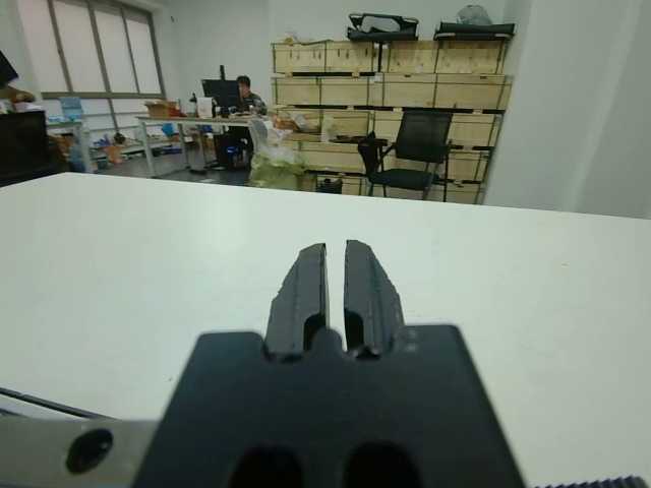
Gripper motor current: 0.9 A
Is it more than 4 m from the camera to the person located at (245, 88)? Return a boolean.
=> false
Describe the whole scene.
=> A dark gripper points out over a white tabletop in a bright indoor workspace. Behind the table are stacked light wooden crates, a black chair and some plastic bags. On the left, someone sits at a cluttered desk with a monitor, near large windows.
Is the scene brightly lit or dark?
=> The scene is brightly lit.
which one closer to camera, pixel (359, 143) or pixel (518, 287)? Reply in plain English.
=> The closer one is pixel (518, 287).
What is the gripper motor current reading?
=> The gripper motor current reading is 0.9 A.
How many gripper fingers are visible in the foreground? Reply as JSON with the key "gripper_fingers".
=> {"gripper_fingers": 2}
